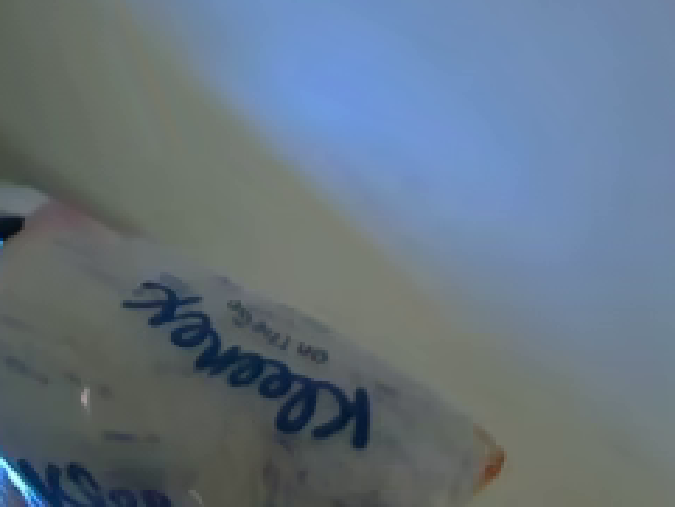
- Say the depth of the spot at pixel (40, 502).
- 7.9 cm
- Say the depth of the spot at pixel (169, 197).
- 24.4 cm
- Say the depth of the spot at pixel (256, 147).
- 22.3 cm
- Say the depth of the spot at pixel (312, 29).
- 19.6 cm
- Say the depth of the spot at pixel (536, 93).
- 19.2 cm
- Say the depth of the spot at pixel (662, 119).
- 18.7 cm
